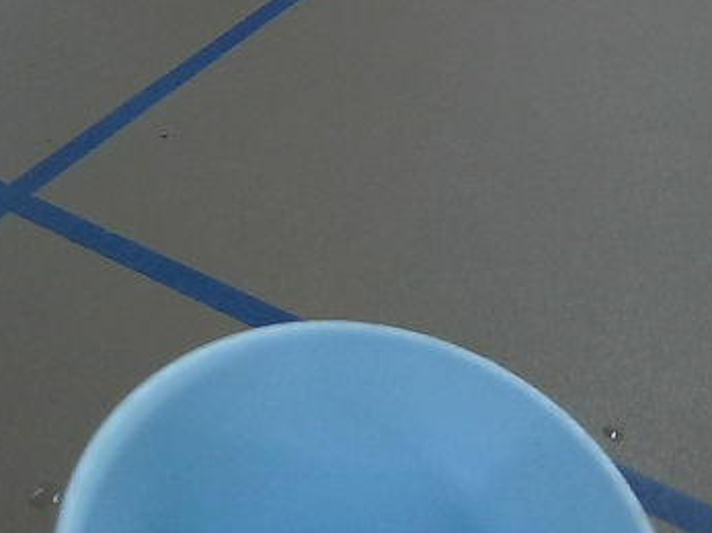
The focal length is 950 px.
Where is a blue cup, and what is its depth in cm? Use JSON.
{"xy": [325, 507], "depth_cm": 19.6}
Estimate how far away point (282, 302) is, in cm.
27.3
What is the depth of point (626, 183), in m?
0.319
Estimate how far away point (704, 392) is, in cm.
24.7
